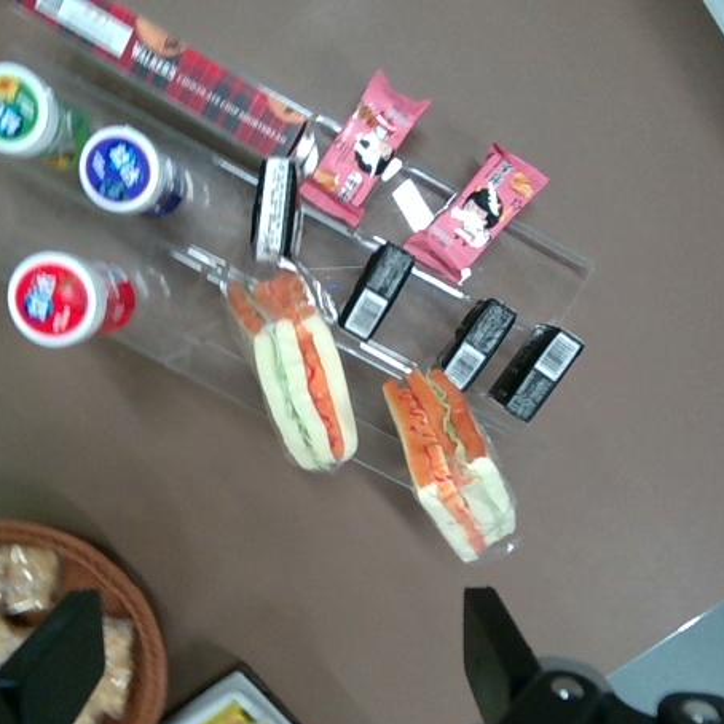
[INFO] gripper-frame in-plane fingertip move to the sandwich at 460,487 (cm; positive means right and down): +8.6, +3.3
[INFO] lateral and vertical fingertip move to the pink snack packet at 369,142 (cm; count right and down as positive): +4.2, -20.5
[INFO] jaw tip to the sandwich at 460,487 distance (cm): 22.0
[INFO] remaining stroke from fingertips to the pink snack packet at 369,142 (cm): 38.0
